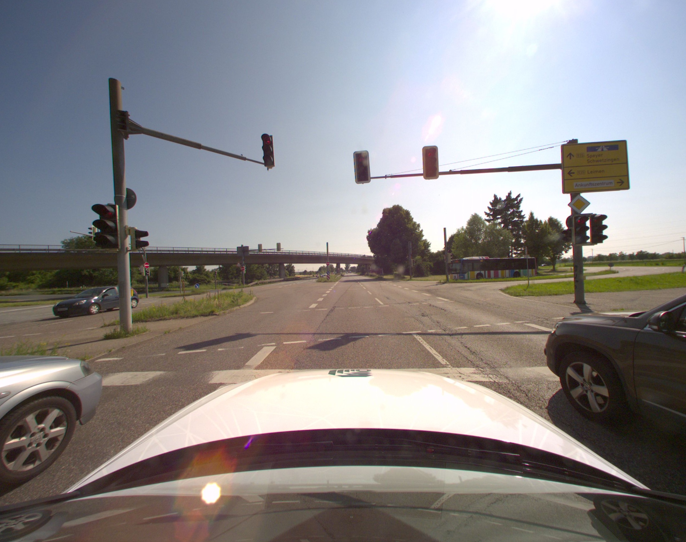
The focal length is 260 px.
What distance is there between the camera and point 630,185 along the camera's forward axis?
1024 centimetres

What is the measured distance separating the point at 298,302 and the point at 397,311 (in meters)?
5.91

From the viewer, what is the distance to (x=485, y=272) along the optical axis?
32.9m

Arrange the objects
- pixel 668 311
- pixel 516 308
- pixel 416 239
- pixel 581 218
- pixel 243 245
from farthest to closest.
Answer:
pixel 416 239, pixel 243 245, pixel 581 218, pixel 516 308, pixel 668 311

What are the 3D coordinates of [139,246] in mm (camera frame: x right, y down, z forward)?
(-5486, -654, 7111)

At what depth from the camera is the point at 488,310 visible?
950 centimetres

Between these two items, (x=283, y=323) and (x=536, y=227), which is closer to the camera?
(x=283, y=323)

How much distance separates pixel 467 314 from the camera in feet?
29.2

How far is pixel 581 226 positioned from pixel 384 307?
8.51 meters

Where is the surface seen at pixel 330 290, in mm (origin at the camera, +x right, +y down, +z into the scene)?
(-1089, 1691, 22700)

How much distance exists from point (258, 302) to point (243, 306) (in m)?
1.63

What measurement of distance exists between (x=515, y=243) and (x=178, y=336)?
61.1 m

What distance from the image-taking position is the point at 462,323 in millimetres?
7347

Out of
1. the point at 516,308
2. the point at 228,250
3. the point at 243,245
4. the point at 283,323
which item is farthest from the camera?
the point at 228,250

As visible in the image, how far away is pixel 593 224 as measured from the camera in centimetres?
1018

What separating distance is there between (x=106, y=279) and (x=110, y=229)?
94.0 m

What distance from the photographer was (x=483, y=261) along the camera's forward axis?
33.0 m

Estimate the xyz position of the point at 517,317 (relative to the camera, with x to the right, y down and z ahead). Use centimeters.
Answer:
(547, 143, 810)

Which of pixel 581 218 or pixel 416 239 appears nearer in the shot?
pixel 581 218

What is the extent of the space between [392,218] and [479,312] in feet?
146

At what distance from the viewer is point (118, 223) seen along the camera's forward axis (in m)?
6.71

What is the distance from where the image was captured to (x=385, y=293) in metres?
17.8

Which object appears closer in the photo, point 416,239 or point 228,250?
point 416,239
